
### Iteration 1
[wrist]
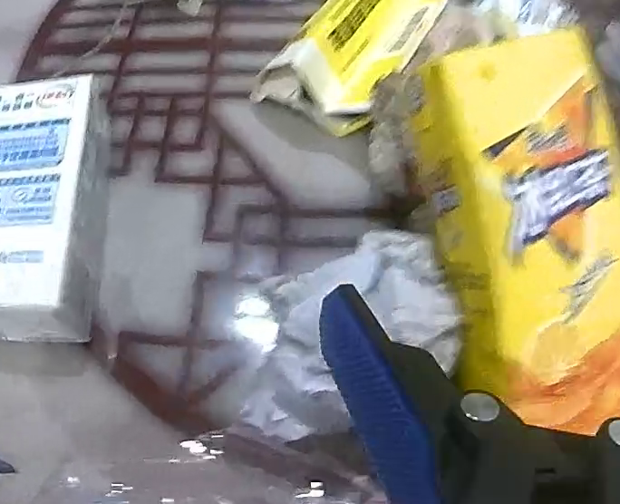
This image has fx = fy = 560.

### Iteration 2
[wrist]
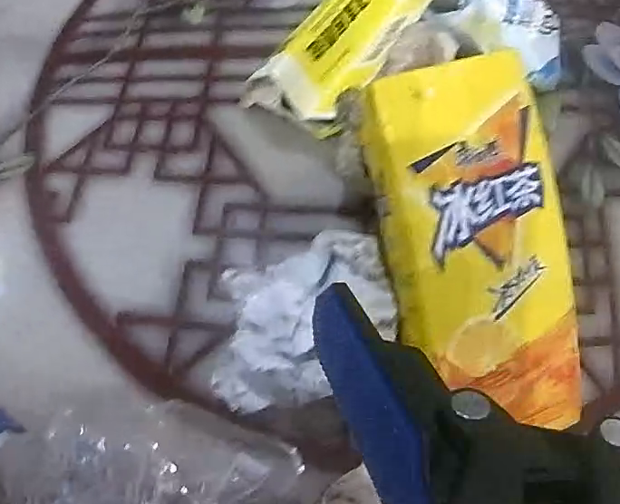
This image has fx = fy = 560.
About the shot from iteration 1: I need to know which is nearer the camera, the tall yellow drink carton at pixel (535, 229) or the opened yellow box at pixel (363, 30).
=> The tall yellow drink carton
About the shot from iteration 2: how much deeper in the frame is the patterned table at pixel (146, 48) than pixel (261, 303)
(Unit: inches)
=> 4.6 inches
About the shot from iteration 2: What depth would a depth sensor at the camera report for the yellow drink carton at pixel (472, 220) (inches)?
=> 6.9 inches
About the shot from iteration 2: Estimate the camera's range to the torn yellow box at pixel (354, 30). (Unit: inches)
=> 10.7 inches
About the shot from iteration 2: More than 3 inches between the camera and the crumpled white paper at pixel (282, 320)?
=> Yep
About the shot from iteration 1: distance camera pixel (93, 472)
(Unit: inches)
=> 7.2 inches
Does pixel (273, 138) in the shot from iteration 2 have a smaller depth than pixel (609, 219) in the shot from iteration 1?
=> Nope
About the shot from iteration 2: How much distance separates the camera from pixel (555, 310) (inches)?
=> 7.1 inches
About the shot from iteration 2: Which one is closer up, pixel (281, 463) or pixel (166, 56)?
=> Pixel (281, 463)
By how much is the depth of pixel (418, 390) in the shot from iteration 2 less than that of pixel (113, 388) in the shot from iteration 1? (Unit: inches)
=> 4.2 inches
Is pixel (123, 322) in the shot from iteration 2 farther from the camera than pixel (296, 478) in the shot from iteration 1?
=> Yep
